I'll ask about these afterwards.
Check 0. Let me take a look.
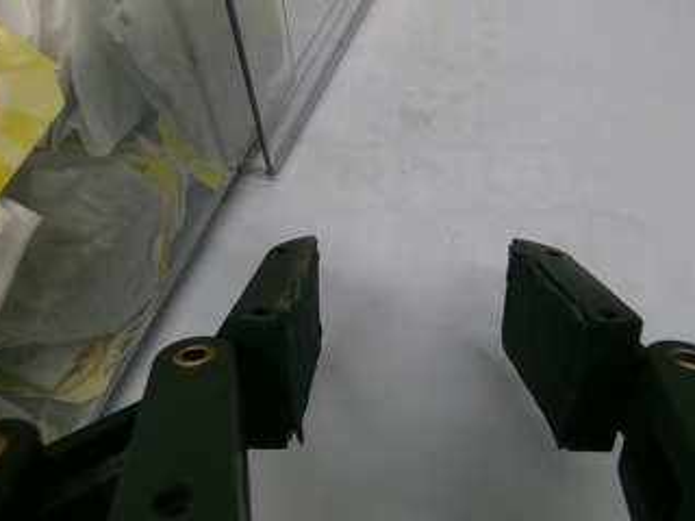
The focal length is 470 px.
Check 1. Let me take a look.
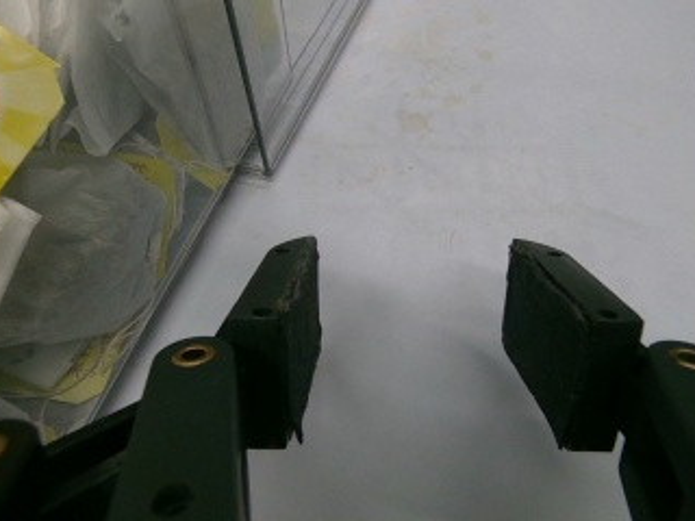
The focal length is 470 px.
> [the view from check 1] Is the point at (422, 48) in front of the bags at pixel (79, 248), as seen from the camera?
no
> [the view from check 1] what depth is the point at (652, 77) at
Roughly 17.2 centimeters.
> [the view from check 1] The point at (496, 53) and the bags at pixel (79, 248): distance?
16.3 centimeters or so.
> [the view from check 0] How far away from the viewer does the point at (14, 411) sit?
That's 8.4 centimeters.
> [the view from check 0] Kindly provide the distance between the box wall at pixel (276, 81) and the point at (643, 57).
The distance is about 14.3 centimeters.
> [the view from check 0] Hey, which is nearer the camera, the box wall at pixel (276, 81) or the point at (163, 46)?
I'd say the point at (163, 46).
